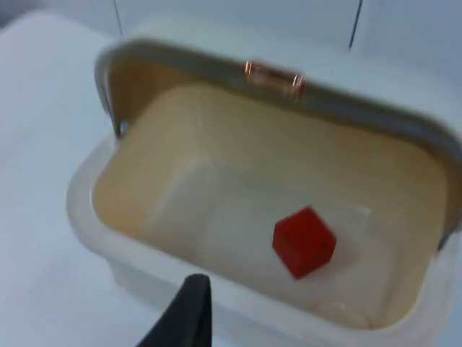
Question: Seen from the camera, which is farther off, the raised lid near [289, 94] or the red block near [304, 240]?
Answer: It would be the red block.

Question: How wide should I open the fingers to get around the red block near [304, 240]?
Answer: Maybe 6.8 cm.

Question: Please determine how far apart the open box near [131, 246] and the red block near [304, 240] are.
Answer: I get 18.7 cm.

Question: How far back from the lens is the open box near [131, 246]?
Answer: The open box near [131, 246] sits about 38.3 cm away.

